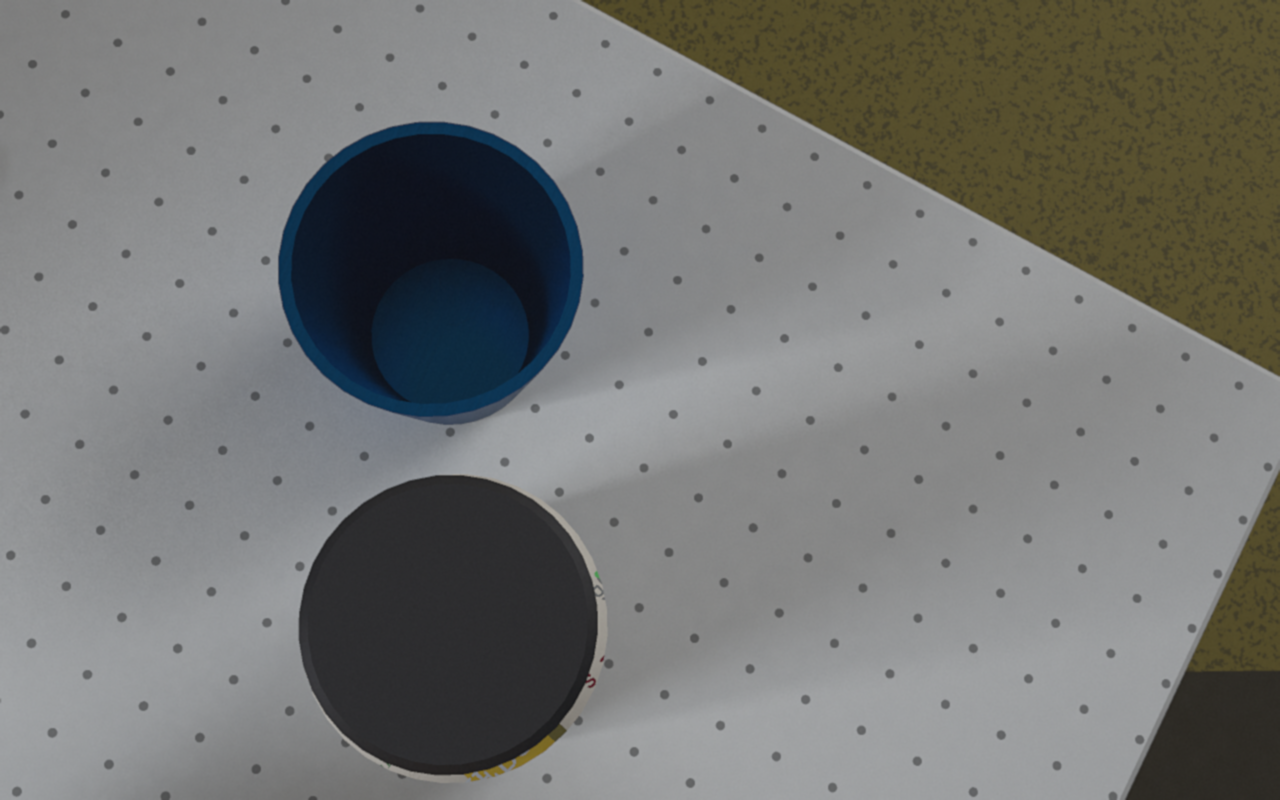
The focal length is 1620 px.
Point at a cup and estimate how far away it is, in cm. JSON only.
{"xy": [431, 271], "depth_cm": 44.7}
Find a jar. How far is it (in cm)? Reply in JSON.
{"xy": [452, 628], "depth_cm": 29.8}
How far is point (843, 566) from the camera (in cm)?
44.4
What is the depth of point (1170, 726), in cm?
93.3
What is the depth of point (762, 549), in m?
0.443
